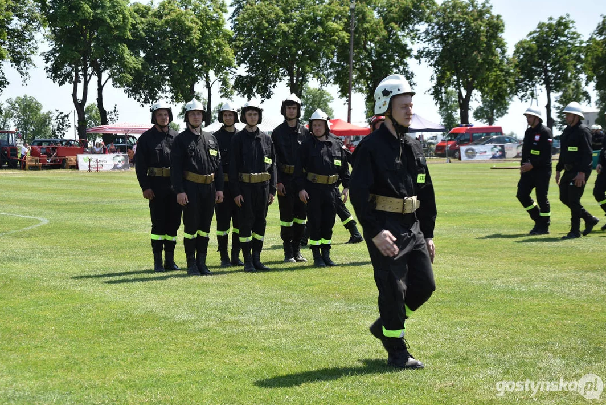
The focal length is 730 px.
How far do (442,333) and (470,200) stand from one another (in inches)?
625

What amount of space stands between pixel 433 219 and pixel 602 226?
9925 mm

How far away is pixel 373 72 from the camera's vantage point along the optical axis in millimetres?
76867

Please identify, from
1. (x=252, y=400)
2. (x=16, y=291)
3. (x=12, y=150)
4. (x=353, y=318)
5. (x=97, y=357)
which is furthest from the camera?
(x=12, y=150)

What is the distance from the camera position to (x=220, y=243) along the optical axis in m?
11.2

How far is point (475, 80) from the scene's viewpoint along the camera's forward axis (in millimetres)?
76729

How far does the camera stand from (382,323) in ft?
18.9

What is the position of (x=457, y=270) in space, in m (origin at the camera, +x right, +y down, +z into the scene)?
(2.08, 0.92, 9.92)

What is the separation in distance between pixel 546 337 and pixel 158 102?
6.69m

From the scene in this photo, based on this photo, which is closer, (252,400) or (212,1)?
(252,400)

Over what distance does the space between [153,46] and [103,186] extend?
38.3 meters

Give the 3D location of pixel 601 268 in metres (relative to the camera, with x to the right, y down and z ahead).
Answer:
(3.98, 0.88, 9.76)

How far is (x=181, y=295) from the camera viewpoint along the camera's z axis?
852 centimetres

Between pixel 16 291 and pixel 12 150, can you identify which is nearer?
pixel 16 291

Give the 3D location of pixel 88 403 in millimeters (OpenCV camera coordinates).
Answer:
(-1404, 1315, 4802)

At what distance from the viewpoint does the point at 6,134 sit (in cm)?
5162

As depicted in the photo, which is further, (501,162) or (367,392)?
(501,162)

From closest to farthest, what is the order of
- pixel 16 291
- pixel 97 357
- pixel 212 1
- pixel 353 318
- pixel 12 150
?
1. pixel 97 357
2. pixel 353 318
3. pixel 16 291
4. pixel 12 150
5. pixel 212 1

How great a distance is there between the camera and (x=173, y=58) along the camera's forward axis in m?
66.0

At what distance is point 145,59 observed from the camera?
65.6 metres

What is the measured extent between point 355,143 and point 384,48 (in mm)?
14732

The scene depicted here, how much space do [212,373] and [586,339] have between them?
317 centimetres

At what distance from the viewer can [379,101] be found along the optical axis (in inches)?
229
